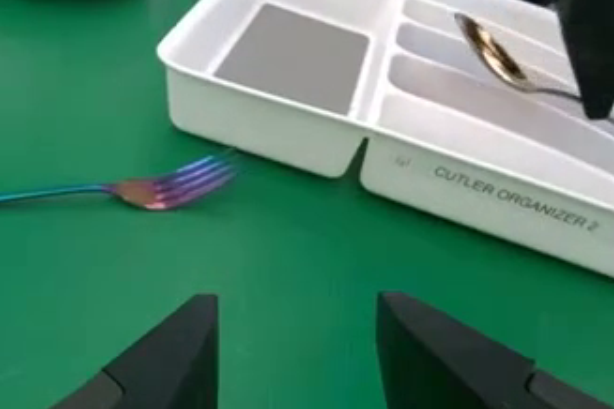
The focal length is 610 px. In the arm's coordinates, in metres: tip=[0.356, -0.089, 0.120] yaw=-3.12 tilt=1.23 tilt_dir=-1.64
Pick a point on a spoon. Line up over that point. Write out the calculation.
Spoon: pixel (498, 59)
Where the gripper would land: below the picture
Error right in the picture ≈ 0.201 m
Error up in the picture ≈ 0.349 m
Picture right, in the arm's axes = (cos(yaw), sin(yaw)) = (cos(-3.12), sin(-3.12)) = (-1.000, -0.022)
Picture up, in the arm's axes = (-sin(yaw), cos(yaw)) = (0.022, -1.000)
Move = error right × picture right + error up × picture up = 0.201 × (-1.000, -0.022) + 0.349 × (0.022, -1.000) = (-0.193, -0.353) m
Goal = tip + move = (0.356, -0.089) + (-0.193, -0.353) = (0.163, -0.442) m
Length of the move = √((-0.193)² + (-0.353)²) = 0.402 m
Lined up to begin with (within 0.02 m)? 0.402 ≥ 0.02, so no
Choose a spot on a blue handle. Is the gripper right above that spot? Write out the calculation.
Blue handle: pixel (14, 197)
Where the gripper would land: below the picture
Error right in the picture ≈ -0.094 m
Error up in the picture ≈ 0.161 m
Picture right, in the arm's axes = (cos(yaw), sin(yaw)) = (cos(-3.12), sin(-3.12)) = (-1.000, -0.022)
Picture up, in the arm's axes = (-sin(yaw), cos(yaw)) = (0.022, -1.000)
Move = error right × picture right + error up × picture up = -0.094 × (-1.000, -0.022) + 0.161 × (0.022, -1.000) = (0.098, -0.159) m
Goal = tip + move = (0.356, -0.089) + (0.098, -0.159) = (0.454, -0.248) m
Length of the move = √(0.098² + (-0.159)²) = 0.187 m
Lined up (within 0.02 m)? 0.187 ≥ 0.02, so no
